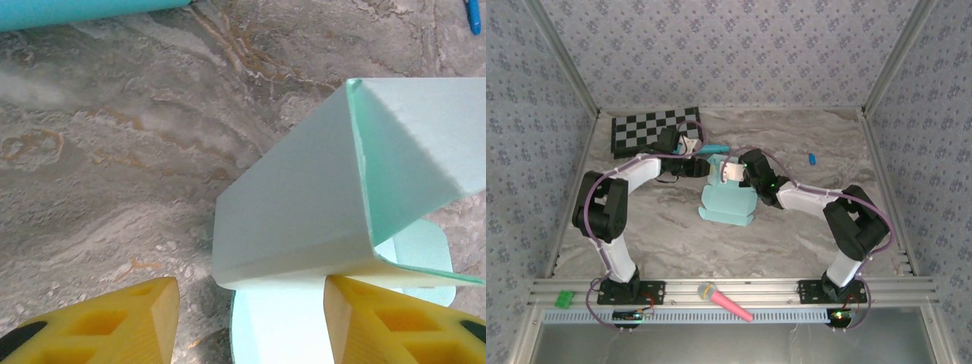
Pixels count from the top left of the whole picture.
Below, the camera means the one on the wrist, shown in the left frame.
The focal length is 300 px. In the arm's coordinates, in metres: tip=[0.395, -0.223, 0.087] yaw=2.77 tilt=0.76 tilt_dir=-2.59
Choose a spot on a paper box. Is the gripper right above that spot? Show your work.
Paper box: pixel (303, 205)
Spot straight below the gripper: (184, 266)
Error right in the image ~ 0.010 m
Error up in the image ~ 0.027 m
Image right, in the arm's axes = (cos(yaw), sin(yaw)) = (cos(2.77), sin(2.77)) = (-0.932, 0.363)
Image up, in the arm's axes = (-sin(yaw), cos(yaw)) = (-0.363, -0.932)
Move = error right * image right + error up * image up = 0.010 * (-0.932, 0.363) + 0.027 * (-0.363, -0.932) = (-0.019, -0.022) m
Goal = tip + move = (0.395, -0.223) + (-0.019, -0.022) = (0.376, -0.245) m
Length of the move = sqrt((-0.019)**2 + (-0.022)**2) = 0.029 m
Lined up (within 0.02 m)? 0.029 >= 0.02, so no
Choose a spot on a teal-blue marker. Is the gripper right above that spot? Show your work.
Teal-blue marker: pixel (84, 12)
Spot straight below the gripper: (184, 266)
Error right in the image ~ -0.053 m
Error up in the image ~ 0.109 m
Image right, in the arm's axes = (cos(yaw), sin(yaw)) = (cos(2.77), sin(2.77)) = (-0.932, 0.363)
Image up, in the arm's axes = (-sin(yaw), cos(yaw)) = (-0.363, -0.932)
Move = error right * image right + error up * image up = -0.053 * (-0.932, 0.363) + 0.109 * (-0.363, -0.932) = (0.010, -0.121) m
Goal = tip + move = (0.395, -0.223) + (0.010, -0.121) = (0.405, -0.344) m
Length of the move = sqrt(0.010**2 + (-0.121)**2) = 0.121 m
Lined up (within 0.02 m)? 0.121 >= 0.02, so no
